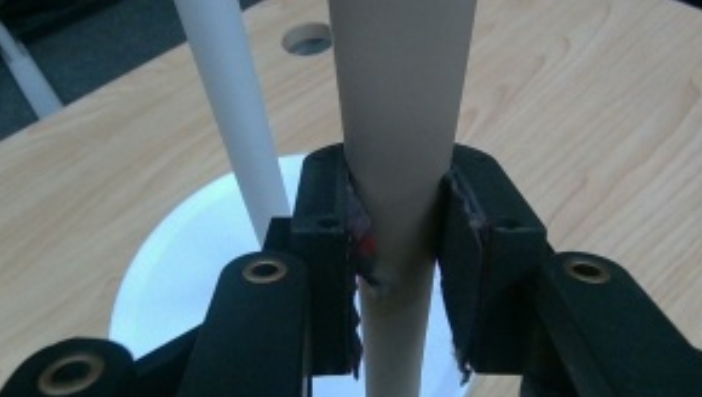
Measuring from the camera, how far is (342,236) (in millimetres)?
77

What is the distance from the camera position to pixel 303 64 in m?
0.437

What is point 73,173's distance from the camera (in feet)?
1.261

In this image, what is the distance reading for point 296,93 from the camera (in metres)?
0.415

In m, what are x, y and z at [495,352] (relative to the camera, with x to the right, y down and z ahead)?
(0.023, 0.024, 0.084)

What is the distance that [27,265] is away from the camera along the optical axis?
1.111 ft

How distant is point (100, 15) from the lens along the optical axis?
61.96 inches

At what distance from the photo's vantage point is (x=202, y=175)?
1.220 feet

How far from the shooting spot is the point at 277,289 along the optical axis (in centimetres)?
6.9

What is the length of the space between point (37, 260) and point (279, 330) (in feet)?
1.116

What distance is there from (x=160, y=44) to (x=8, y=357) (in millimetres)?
1313

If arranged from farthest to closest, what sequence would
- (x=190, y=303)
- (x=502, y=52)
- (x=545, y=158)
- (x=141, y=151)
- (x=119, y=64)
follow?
(x=119, y=64) > (x=502, y=52) > (x=141, y=151) > (x=545, y=158) > (x=190, y=303)

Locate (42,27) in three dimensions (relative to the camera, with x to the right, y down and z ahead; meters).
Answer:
(-0.944, -0.522, 1.564)

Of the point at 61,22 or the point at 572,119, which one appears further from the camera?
the point at 61,22

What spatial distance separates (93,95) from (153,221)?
0.158 meters

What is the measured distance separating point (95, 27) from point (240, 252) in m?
1.501

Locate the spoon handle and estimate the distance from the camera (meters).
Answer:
(403, 64), 0.075 meters

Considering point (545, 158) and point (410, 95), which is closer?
point (410, 95)
